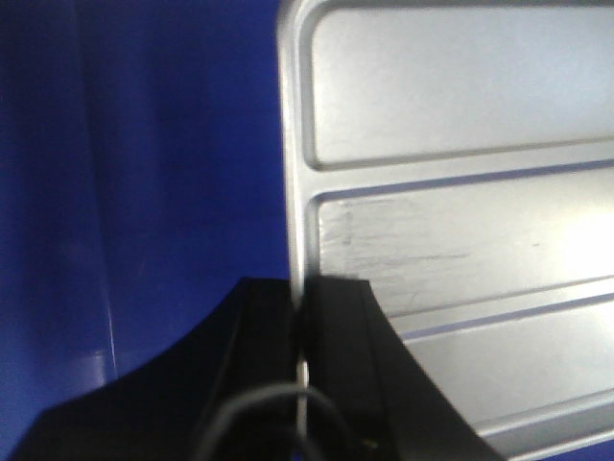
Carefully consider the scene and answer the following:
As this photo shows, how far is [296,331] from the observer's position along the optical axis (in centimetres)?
10.2

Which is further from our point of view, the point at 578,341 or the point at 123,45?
the point at 123,45

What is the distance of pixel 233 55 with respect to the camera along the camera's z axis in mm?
267

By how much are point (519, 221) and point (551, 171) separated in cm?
1.8

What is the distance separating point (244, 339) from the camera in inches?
3.51

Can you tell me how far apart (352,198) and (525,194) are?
2.25 inches

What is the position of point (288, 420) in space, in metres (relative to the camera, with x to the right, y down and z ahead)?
(-0.001, 0.034, 0.077)

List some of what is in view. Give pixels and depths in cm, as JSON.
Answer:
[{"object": "shiny rectangular metal silver tray", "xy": [461, 220], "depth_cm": 14.2}]

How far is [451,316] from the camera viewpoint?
14.6 centimetres

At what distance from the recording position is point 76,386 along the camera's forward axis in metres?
0.248

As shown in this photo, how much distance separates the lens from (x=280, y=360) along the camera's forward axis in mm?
84

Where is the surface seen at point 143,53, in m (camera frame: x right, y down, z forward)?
(-0.083, -0.085, 0.259)

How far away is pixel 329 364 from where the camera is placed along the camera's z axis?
0.264 ft

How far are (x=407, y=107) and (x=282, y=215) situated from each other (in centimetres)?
15.2

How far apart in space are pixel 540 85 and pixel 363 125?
57 millimetres

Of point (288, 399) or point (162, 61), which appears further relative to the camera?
point (162, 61)

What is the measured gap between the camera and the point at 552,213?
14.9 centimetres
